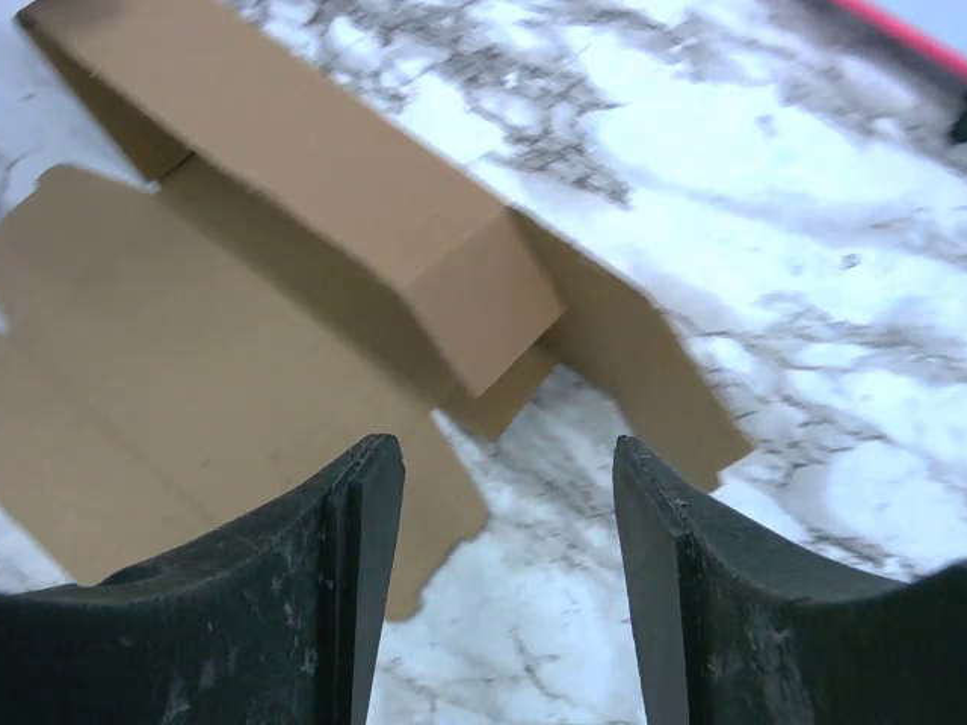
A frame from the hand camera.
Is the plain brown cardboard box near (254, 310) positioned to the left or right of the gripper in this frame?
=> Left.
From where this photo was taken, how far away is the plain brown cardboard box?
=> Approx. 29.1 centimetres.
